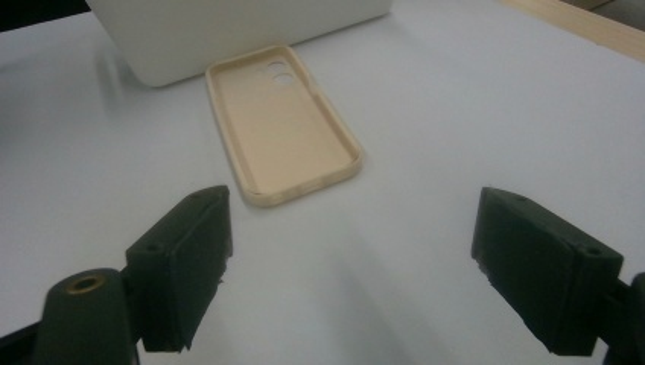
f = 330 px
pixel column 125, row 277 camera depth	6.6 centimeters
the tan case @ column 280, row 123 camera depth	25.4 centimeters
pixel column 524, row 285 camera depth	7.9 centimeters
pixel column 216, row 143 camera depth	24.7 centimeters
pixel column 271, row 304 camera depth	17.0 centimeters
